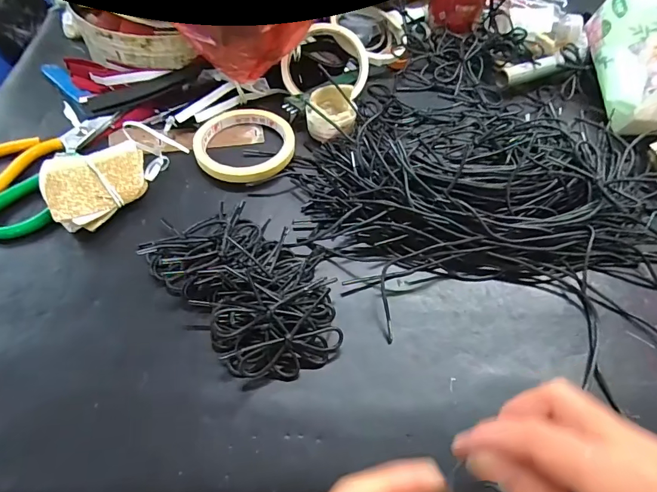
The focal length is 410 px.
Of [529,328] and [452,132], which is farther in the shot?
[452,132]

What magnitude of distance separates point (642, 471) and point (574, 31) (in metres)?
0.492

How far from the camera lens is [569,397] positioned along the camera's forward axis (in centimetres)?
19.2

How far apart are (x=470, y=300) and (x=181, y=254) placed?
8.97 inches

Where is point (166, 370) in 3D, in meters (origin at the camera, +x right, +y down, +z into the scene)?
(-0.111, 0.086, 0.286)

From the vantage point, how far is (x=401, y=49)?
18.45 inches

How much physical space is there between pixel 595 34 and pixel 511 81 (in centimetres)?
11.7

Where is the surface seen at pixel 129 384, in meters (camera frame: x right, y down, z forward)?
(-0.134, 0.093, 0.280)

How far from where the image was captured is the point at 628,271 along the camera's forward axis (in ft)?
1.142

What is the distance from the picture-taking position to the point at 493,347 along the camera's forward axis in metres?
0.307

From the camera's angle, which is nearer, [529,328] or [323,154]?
[529,328]

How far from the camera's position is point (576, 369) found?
29.9 centimetres

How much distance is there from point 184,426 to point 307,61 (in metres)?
0.383

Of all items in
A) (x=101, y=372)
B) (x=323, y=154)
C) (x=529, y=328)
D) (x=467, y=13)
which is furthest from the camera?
(x=467, y=13)

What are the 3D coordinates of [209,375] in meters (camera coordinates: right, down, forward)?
(-0.081, 0.089, 0.285)

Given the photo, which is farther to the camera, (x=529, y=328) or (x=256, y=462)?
(x=529, y=328)

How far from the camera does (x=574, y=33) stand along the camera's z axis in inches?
18.89

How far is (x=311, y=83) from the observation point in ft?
1.528

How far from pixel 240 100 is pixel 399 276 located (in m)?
0.248

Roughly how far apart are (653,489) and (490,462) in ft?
0.197

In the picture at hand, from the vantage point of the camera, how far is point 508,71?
1.489 feet

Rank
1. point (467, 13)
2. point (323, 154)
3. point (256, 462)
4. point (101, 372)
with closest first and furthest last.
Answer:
point (256, 462)
point (101, 372)
point (323, 154)
point (467, 13)

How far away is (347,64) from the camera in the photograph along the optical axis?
0.475 metres
